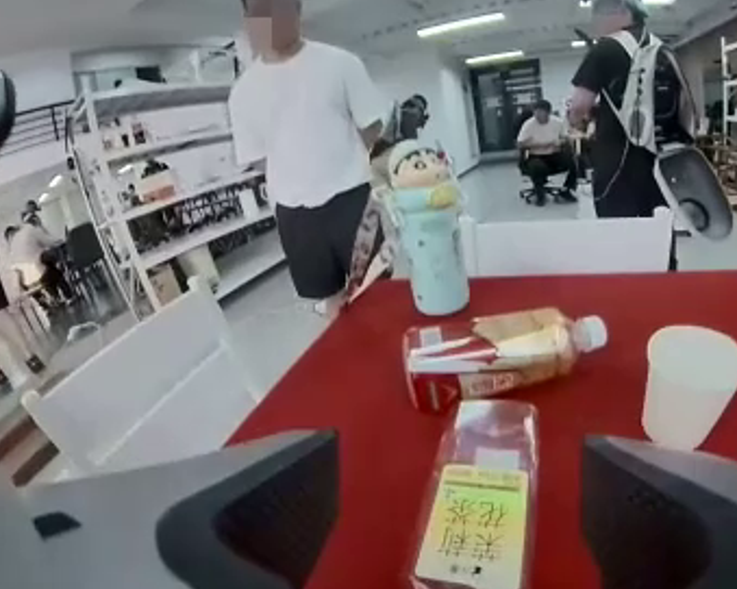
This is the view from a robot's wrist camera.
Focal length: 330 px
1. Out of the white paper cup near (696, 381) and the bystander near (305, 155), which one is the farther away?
My answer is the bystander.
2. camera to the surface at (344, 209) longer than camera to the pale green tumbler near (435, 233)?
Yes
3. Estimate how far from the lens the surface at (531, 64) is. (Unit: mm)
It's roughly 4326 millimeters from the lens.
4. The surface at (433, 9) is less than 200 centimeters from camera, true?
No
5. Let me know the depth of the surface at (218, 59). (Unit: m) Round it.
Around 2.49 meters.
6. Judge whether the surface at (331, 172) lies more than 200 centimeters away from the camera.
No
